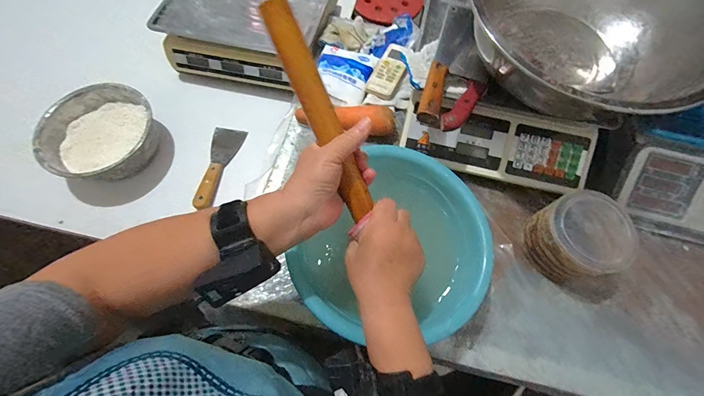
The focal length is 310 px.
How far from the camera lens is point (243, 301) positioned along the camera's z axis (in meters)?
0.477

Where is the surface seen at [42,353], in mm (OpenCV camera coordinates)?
(-211, 106, 214)

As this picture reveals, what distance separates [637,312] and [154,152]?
2.956 feet

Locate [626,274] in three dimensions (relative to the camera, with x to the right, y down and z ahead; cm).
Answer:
(44.9, 12.4, 51.3)

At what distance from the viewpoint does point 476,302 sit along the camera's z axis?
397mm

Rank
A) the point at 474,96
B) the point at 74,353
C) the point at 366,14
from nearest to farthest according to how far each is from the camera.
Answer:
the point at 74,353, the point at 474,96, the point at 366,14

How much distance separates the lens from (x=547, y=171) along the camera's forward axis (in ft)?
1.759

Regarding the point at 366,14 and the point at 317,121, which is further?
the point at 366,14

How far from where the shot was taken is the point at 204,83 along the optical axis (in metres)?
0.732

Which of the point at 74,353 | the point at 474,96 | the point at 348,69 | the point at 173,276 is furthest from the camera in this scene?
the point at 348,69

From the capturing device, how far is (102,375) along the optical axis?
22.5cm

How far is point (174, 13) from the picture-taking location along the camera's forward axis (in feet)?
2.168

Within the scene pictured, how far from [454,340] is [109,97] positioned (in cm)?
78.9

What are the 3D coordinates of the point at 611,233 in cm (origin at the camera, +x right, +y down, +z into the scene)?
(37.1, 5.0, 45.0)

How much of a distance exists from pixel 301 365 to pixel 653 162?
0.640 metres

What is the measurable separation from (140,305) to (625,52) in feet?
2.478

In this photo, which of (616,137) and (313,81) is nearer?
(313,81)

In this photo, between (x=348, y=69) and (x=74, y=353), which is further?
(x=348, y=69)

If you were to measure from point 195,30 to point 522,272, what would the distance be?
2.553 ft

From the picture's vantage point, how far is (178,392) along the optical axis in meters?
0.239

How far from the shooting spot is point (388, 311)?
12.31 inches

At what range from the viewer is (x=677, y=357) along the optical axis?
478 mm

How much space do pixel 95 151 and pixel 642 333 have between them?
1.032 metres
